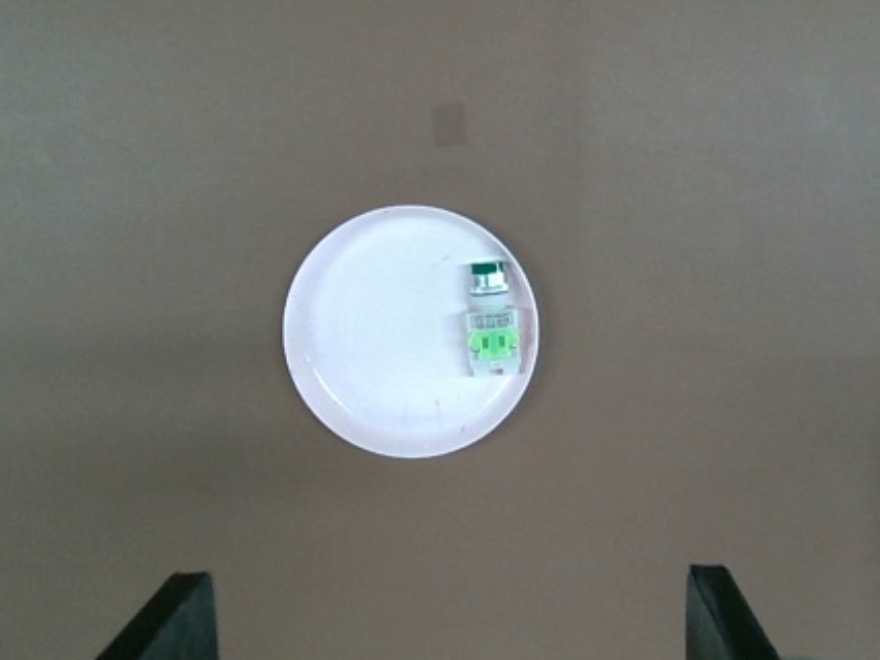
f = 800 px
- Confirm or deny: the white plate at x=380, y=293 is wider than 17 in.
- nope
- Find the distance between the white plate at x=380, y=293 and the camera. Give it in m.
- 0.590 m
